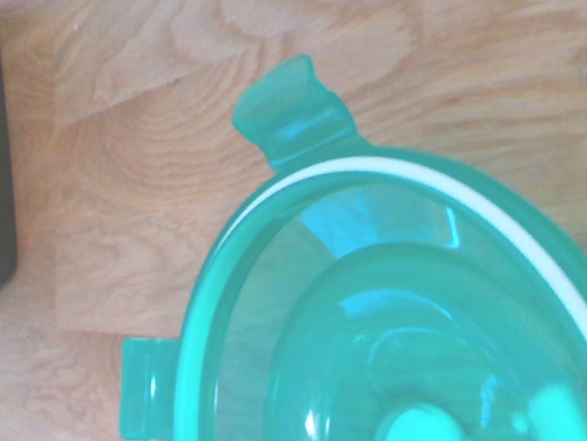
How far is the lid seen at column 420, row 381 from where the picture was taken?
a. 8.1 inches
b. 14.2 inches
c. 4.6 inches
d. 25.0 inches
a. 8.1 inches
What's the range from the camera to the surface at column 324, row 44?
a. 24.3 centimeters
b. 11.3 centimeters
a. 24.3 centimeters
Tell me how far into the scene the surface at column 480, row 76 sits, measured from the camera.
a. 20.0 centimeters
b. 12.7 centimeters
a. 20.0 centimeters
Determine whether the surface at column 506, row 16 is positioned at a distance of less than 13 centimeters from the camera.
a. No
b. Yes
a. No
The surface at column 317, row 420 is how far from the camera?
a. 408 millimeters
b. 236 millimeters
b. 236 millimeters
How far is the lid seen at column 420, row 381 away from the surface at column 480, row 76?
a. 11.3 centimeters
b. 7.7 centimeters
b. 7.7 centimeters
